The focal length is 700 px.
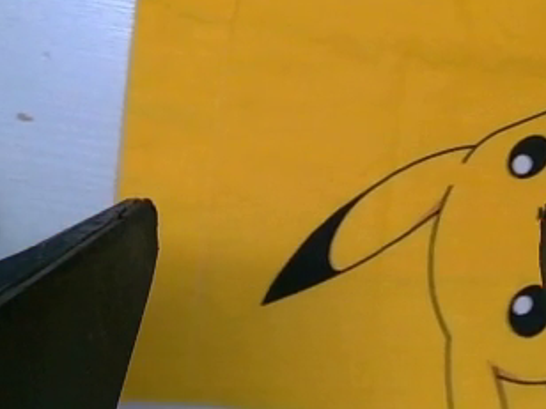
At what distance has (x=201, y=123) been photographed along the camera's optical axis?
1.113 feet

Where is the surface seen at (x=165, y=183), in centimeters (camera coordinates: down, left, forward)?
(-1.1, 5.0, 34.1)

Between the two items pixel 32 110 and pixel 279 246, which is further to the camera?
pixel 279 246

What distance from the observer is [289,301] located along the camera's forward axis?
0.358 m

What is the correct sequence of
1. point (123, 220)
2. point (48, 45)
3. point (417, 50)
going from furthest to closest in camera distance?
point (417, 50) > point (48, 45) > point (123, 220)

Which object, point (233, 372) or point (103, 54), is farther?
point (233, 372)

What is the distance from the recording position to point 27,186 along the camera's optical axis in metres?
0.334

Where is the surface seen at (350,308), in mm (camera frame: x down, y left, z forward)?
(54, -40, 364)

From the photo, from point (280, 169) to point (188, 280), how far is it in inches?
2.74

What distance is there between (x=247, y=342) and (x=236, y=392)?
25 mm

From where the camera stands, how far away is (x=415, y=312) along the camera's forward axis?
37.0 cm

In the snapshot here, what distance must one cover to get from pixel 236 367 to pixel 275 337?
2.4 centimetres

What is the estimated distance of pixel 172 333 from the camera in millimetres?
352

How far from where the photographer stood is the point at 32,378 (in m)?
0.106

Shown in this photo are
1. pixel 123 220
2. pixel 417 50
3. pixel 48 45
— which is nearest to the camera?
pixel 123 220

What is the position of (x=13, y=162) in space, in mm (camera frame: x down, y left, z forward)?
(-20, 116, 332)

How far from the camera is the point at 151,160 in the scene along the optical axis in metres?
0.339

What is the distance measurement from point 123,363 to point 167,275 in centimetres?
21.1

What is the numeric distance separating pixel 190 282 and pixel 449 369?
147mm

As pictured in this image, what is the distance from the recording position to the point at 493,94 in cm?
35.9

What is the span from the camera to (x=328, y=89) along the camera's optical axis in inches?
13.60
